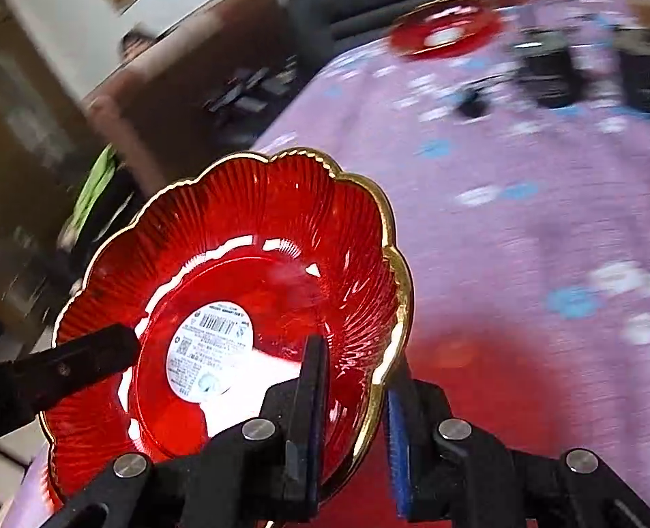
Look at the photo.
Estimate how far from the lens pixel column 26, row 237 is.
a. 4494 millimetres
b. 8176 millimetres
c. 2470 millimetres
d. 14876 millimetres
c
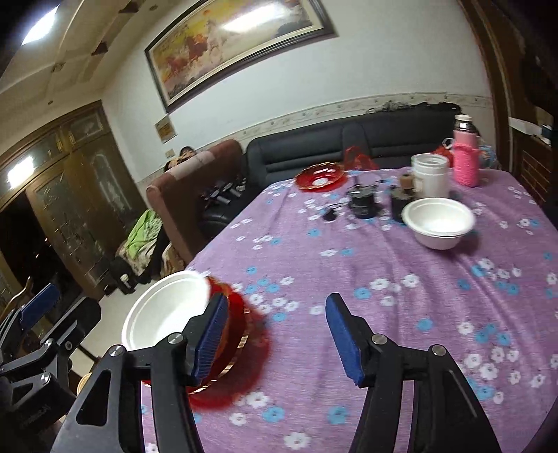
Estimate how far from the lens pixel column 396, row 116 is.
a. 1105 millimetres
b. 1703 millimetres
a
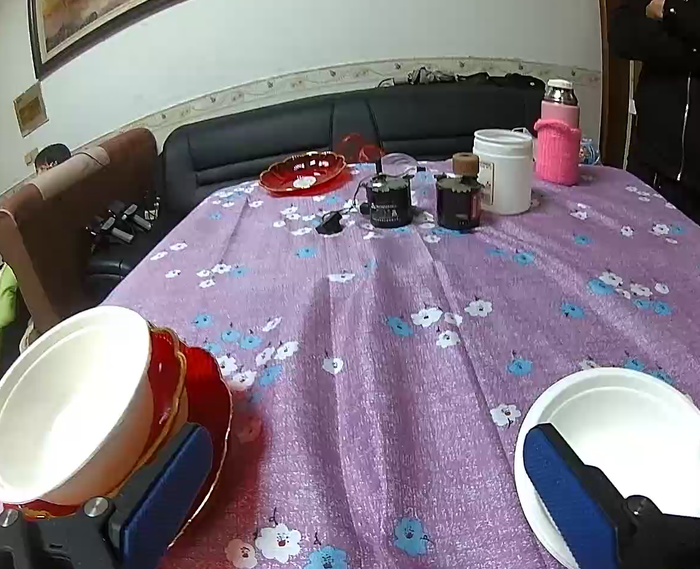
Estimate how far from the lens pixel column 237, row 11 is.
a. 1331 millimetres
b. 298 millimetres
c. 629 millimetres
a
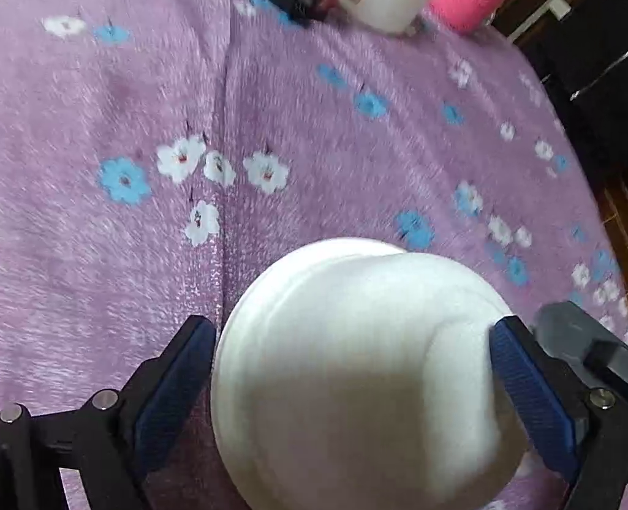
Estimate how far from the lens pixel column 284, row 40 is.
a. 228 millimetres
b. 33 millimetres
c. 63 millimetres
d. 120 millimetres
a
